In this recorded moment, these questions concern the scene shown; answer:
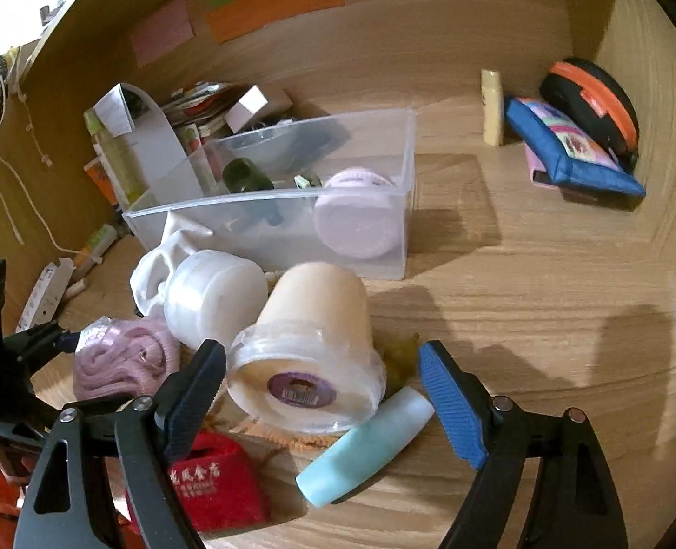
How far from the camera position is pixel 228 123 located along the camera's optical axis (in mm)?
340

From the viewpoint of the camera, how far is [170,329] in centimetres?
14.4

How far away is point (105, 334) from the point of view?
16.0 centimetres

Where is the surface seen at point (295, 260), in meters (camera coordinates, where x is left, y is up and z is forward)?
(0.031, 0.011, 0.211)

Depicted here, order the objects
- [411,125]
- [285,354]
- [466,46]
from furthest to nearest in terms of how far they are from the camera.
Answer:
[466,46] > [411,125] > [285,354]

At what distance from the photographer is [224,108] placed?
0.33 m

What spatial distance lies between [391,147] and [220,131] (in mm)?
238

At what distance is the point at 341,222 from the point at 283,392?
10.5 centimetres

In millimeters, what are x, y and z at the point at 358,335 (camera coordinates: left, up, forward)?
(-8, -24, 113)

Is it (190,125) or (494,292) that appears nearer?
(494,292)

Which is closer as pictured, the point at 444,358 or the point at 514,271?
the point at 444,358

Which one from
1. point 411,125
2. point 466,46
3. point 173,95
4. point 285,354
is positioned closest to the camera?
point 285,354

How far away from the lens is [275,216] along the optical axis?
0.18 metres

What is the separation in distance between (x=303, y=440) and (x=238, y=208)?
0.15 meters

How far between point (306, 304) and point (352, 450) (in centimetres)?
6.7

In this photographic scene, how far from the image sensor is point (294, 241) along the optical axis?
0.20 meters

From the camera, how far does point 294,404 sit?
0.11 metres

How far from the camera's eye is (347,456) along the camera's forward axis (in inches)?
4.15

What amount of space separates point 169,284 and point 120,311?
0.551 ft

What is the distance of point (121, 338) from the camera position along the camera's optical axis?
0.514 feet

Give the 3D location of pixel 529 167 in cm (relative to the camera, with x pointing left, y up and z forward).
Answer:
(-21.1, 11.5, 24.7)

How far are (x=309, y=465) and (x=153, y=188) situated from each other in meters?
0.28

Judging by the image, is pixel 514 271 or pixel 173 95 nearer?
pixel 514 271
